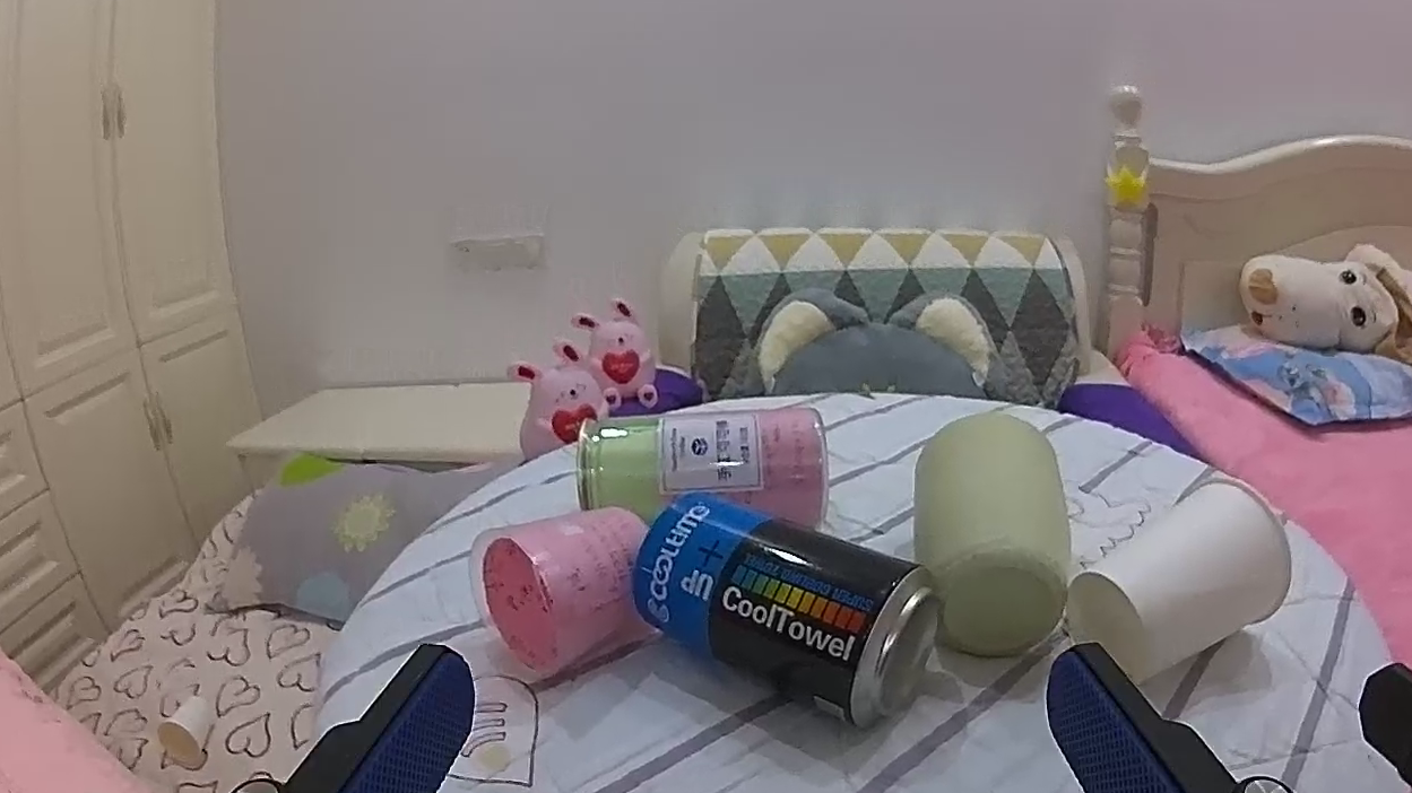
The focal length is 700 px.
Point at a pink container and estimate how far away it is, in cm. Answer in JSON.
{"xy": [554, 580], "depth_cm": 25.3}
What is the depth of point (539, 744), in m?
0.236
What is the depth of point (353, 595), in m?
0.962
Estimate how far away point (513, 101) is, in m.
1.271
